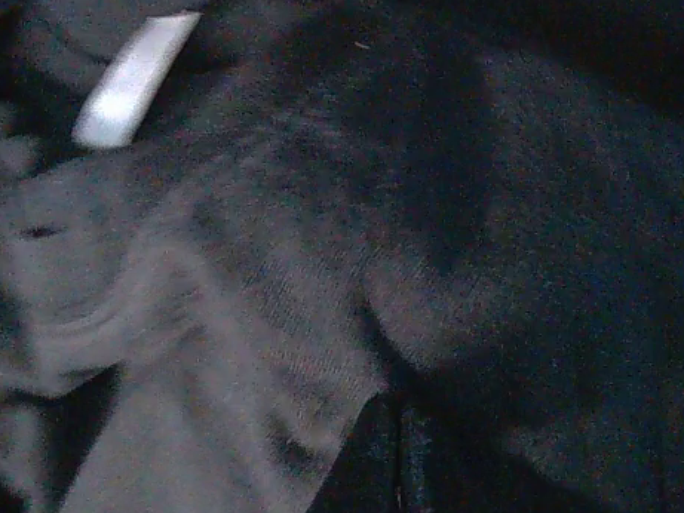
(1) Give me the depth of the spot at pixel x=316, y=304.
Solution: 110 mm
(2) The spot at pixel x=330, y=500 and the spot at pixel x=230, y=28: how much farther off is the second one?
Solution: 105 mm
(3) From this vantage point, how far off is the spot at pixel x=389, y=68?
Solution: 127 mm
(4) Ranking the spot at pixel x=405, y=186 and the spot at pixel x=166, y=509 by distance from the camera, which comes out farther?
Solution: The spot at pixel x=166, y=509
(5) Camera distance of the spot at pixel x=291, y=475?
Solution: 116 mm
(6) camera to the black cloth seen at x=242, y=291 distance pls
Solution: 117 mm
